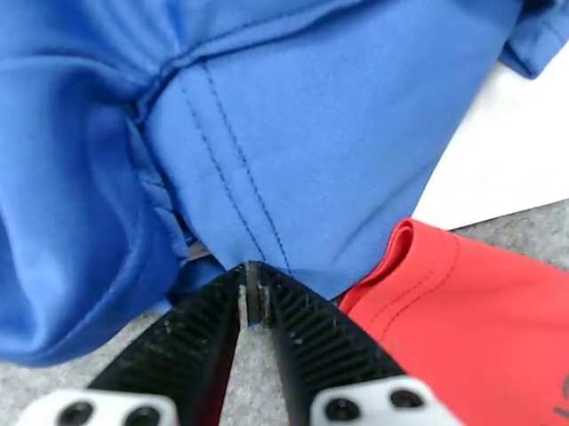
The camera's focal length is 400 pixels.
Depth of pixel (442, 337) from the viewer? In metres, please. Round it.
Pixel (442, 337) sits about 0.14 metres away.

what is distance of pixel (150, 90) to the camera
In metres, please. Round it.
I'd say 0.09 metres.

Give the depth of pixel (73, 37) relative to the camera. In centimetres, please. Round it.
The camera is 7 centimetres from pixel (73, 37).

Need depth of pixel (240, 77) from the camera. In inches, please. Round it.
That's 3 inches.

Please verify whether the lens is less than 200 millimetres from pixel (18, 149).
Yes

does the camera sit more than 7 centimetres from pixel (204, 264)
Yes

